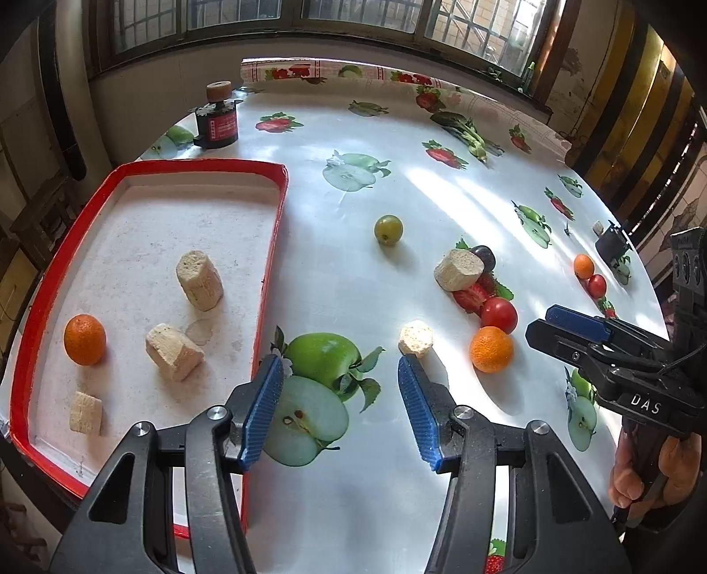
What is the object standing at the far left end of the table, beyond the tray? It is a small dark bottle with a red label and a light brown cap.
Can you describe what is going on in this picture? A table by a window is covered with a shiny white cloth printed with fruit and vegetables. A red-rimmed white tray on the left holds an orange fruit and some beige chunks, while more small round fruits and beige pieces lie on the cloth to its right. Gripper jaws with blue pads reach in from the bottom, and a hand holds another gripper at the right.
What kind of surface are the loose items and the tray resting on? A table with a fruit-print tablecloth.
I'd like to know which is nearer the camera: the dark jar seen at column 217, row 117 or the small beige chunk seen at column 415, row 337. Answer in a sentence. Looking at the dark jar seen at column 217, row 117 and the small beige chunk seen at column 415, row 337, the camera sits closer to the small beige chunk.
